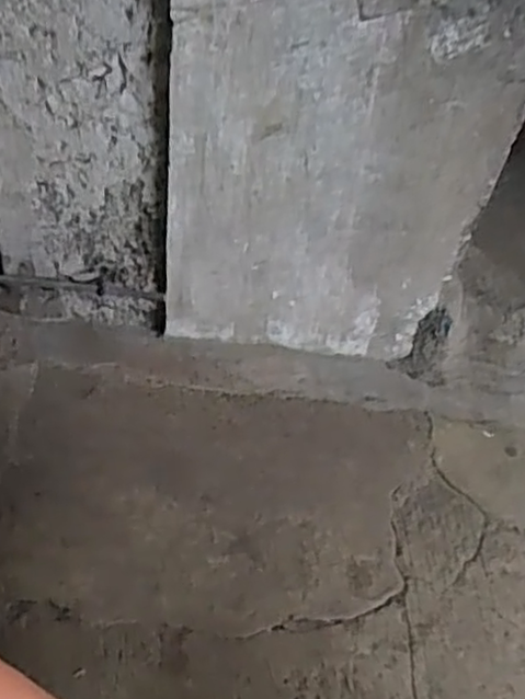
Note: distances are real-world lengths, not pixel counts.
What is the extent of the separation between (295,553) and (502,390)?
604 millimetres

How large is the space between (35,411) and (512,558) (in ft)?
3.162

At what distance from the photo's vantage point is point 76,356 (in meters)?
1.545

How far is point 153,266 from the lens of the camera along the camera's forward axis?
1468 mm

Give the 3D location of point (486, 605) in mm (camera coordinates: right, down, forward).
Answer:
(412, 480, 1429)

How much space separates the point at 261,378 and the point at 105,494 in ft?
1.361

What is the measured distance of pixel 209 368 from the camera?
5.232 ft

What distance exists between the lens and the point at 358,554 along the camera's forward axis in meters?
1.438

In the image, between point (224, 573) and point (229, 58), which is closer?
point (229, 58)

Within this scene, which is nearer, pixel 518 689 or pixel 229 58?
pixel 229 58

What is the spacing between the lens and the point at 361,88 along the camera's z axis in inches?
46.80

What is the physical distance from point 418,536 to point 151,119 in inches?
35.31

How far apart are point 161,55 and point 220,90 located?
0.096 meters

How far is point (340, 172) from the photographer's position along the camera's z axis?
4.265ft

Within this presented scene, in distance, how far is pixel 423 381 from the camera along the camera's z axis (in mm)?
1676

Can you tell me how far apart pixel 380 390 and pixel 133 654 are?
759 millimetres

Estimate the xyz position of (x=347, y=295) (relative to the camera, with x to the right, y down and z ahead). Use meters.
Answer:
(0.157, -0.094, 1.512)

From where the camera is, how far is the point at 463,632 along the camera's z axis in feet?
4.537

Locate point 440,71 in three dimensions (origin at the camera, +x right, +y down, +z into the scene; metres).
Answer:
(0.243, -0.381, 1.173)

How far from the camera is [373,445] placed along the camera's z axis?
63.00 inches
